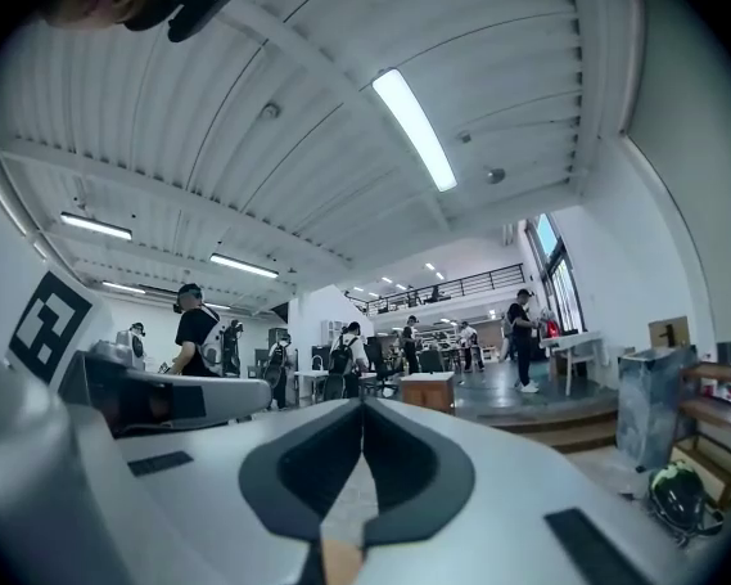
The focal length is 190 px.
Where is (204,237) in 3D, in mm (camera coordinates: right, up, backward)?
(-2451, 880, -2430)

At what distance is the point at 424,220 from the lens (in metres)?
2.62

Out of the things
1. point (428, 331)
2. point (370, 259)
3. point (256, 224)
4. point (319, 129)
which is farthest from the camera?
point (428, 331)

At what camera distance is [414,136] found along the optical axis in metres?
1.17

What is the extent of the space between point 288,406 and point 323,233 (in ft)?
11.07

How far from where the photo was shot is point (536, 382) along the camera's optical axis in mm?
2291

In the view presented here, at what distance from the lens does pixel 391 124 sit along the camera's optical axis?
134.7 cm

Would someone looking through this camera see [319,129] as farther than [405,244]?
No

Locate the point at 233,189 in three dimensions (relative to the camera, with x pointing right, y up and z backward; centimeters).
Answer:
(-145.7, 116.0, -178.2)

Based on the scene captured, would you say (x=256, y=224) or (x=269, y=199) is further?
(x=256, y=224)

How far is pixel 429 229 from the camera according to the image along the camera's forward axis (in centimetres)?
279.7

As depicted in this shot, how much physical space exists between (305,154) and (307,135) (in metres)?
0.20

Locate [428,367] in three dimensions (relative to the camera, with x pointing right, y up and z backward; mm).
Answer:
(1140, -1336, -3263)

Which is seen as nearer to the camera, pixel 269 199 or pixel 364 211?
pixel 269 199

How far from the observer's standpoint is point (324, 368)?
3.72 m

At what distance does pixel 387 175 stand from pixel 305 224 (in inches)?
50.46

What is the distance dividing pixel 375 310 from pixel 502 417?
12.046ft

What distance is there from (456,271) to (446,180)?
3.40 meters

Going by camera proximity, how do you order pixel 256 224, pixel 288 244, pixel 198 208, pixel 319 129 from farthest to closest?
pixel 288 244
pixel 256 224
pixel 198 208
pixel 319 129

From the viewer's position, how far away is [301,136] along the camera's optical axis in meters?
1.39

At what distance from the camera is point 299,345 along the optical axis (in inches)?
161.86

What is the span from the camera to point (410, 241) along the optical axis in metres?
2.98

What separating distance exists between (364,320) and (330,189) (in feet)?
11.31
